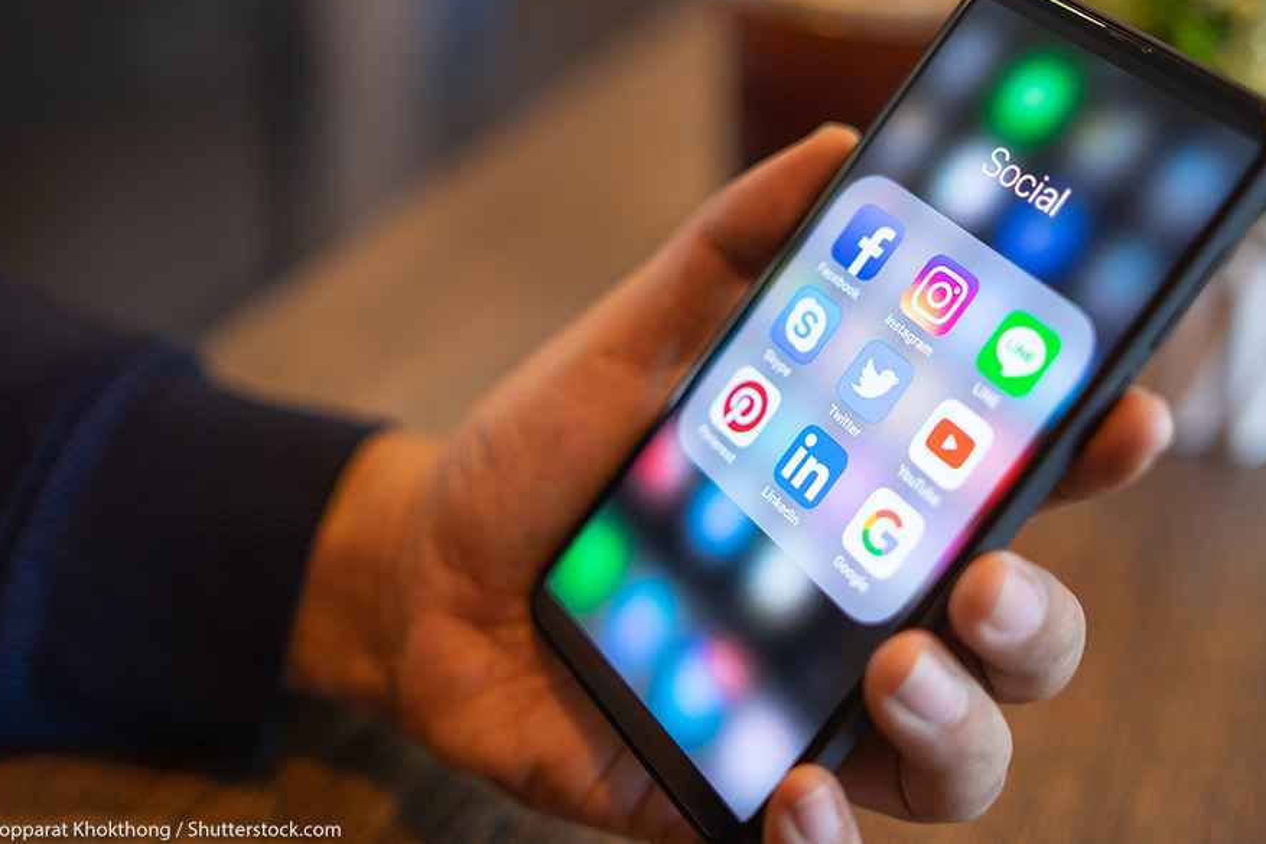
How much length does the phone screen near (888,387) have? I need it in cm. Roughly is fine. Answer in a sentence. Answer: The maximum extent of the phone screen near (888,387) is roughly 15 centimetres.
What gripper opening do I need for the phone screen near (888,387)? I need it in cm. Roughly is fine. Answer in a sentence. Answer: The physical width of the phone screen near (888,387) comes out to 6 centimetres.
